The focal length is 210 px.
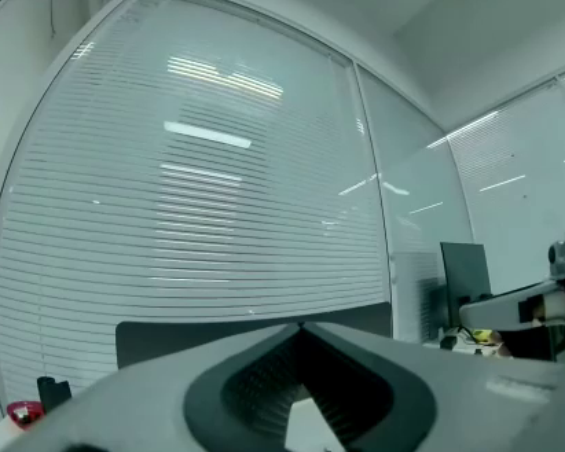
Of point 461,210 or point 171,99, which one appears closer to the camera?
point 171,99

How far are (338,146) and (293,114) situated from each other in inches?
8.43

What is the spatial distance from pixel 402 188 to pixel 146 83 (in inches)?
43.27

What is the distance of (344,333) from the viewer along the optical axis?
94 millimetres

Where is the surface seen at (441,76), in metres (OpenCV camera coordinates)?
(1.573, -1.502, 1.460)

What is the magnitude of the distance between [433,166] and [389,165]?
1.916 feet

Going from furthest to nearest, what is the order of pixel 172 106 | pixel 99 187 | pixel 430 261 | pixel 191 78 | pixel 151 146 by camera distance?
1. pixel 430 261
2. pixel 191 78
3. pixel 172 106
4. pixel 151 146
5. pixel 99 187

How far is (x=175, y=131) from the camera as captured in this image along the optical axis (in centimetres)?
49.3

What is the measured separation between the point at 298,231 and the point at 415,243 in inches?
25.41

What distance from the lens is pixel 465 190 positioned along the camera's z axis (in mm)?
1380

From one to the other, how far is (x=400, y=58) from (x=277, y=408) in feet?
8.390

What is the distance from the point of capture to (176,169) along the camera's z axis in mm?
476

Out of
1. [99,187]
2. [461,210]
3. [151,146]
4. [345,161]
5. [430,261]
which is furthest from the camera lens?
[461,210]

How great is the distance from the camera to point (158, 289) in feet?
1.326

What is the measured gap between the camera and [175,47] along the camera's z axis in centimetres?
54.0

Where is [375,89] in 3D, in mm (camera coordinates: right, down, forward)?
(566, -838, 1064)

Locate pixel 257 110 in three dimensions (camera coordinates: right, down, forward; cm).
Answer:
(-8.4, -38.0, 62.8)

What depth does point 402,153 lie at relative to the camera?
0.997 metres

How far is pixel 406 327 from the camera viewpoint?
28.36 inches

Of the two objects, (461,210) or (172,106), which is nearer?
(172,106)

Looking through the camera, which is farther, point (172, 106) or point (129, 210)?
point (172, 106)

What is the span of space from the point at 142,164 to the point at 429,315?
1208 millimetres

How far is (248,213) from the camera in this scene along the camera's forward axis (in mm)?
536
